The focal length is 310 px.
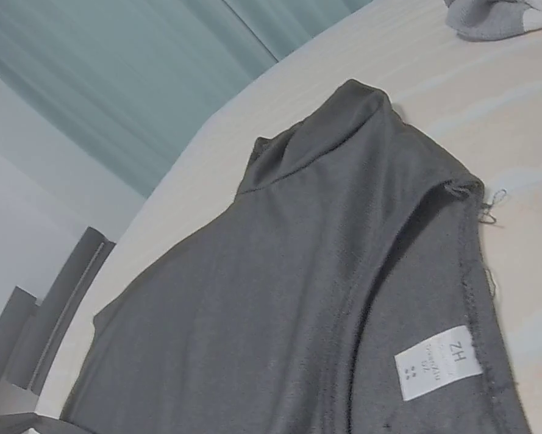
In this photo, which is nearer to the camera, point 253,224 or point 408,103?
point 408,103

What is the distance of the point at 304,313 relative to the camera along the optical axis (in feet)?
0.529

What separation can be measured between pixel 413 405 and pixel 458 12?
0.349 meters

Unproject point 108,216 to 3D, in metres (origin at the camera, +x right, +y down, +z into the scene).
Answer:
(-1.255, -0.046, 2.427)

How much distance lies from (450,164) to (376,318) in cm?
8.9

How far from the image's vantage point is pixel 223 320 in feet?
0.735

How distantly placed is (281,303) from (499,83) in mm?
211

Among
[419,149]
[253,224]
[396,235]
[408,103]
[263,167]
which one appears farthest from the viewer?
[263,167]

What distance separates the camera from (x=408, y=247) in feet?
0.458

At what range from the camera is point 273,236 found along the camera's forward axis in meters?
0.246

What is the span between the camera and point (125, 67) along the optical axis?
182.9 cm

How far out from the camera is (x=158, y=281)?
15.74 inches

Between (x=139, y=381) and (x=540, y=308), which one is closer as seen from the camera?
(x=540, y=308)

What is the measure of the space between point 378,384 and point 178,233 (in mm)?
446

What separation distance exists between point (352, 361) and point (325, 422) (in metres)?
0.029

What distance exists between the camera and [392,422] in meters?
0.092

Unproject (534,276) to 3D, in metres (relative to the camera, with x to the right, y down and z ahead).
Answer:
(0.097, 0.018, 0.090)

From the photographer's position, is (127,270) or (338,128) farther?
(127,270)

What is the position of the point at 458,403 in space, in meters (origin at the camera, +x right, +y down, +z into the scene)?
(0.060, 0.060, 0.079)

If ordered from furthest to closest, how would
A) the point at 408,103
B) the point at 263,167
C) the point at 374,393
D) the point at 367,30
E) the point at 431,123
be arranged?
the point at 367,30
the point at 263,167
the point at 408,103
the point at 431,123
the point at 374,393

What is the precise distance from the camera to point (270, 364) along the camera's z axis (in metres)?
0.160

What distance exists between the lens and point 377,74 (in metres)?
0.350

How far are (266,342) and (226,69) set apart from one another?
5.761 feet
